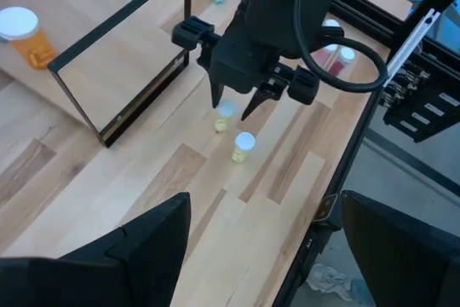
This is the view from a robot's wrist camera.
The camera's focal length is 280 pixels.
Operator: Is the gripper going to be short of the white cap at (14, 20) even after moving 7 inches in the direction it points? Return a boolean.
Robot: true
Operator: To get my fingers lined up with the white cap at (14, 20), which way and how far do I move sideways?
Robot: left 280 millimetres
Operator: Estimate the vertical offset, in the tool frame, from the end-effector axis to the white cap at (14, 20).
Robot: up 97 millimetres
